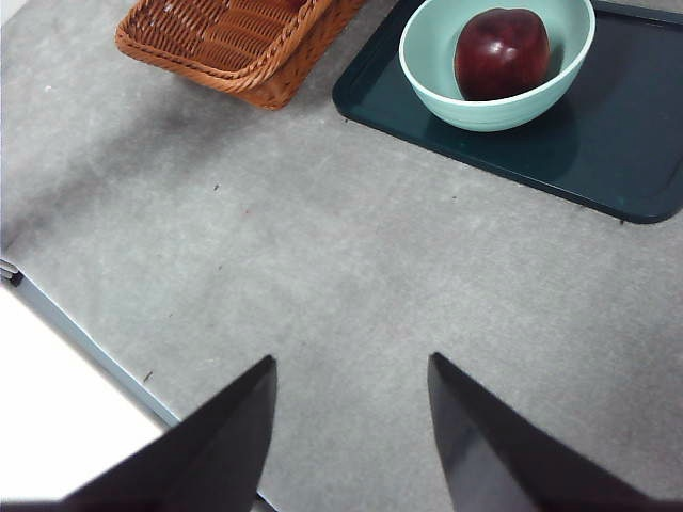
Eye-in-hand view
The in-plane displacement between the gripper axis and the dark tray near (620, 139) amounts to 17.5 cm to the right and 2.9 cm up.
The hand-frame displacement from the fingertips to the wicker basket near (229, 48) is 11.5 cm to the left, 8.9 cm up and 39.9 cm forward.
In the wrist camera view, aligning the jaws with the pale green bowl near (471, 110) takes a move of 7.4 cm to the right and 4.8 cm up.
Straight-line range from the fingertips to the dark maroon plum near (502, 50): 25.7 cm.
